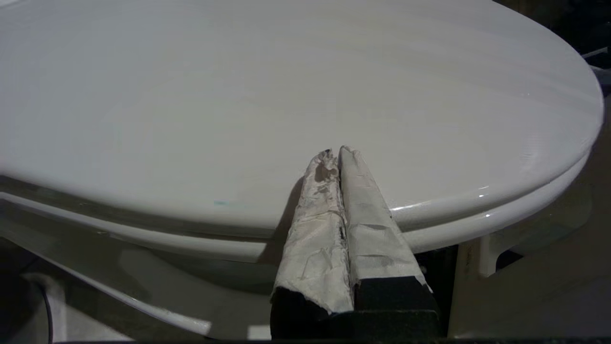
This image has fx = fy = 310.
the spot at pixel (34,276) depth estimate	548 millimetres
depth at the spot at pixel (75,311)	550 millimetres
the spot at pixel (91,320) camera distance	550 millimetres
the spot at pixel (75,311) to the spot at pixel (34,276) dist	95 millimetres
the spot at pixel (78,309) camera depth	553 millimetres
est. distance the spot at pixel (92,309) to the spot at pixel (91,320)	19 millimetres
measured depth of the spot at pixel (92,309)	558 millimetres
